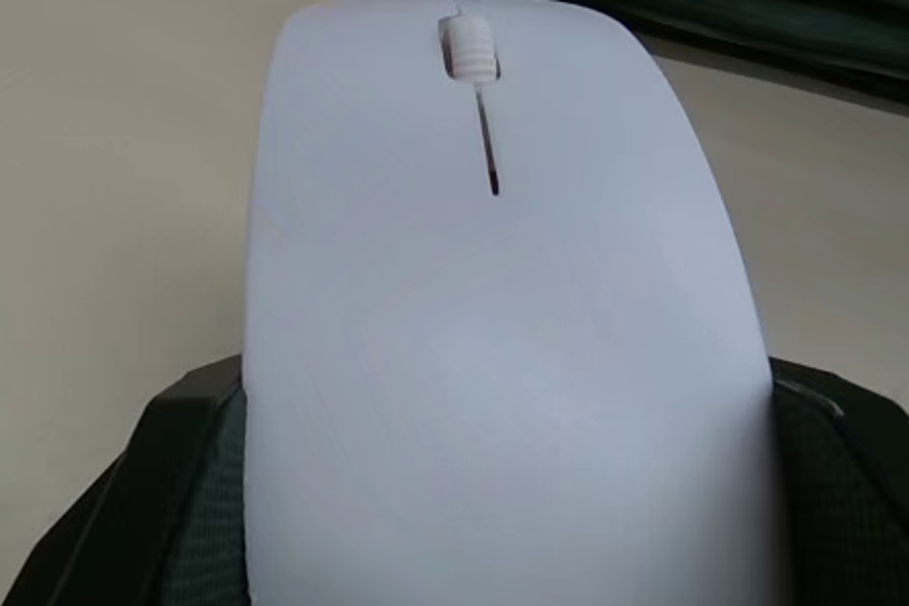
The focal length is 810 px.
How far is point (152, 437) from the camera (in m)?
0.075
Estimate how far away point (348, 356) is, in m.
0.081
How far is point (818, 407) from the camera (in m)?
0.077
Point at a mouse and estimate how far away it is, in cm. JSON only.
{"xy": [515, 533], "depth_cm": 7.4}
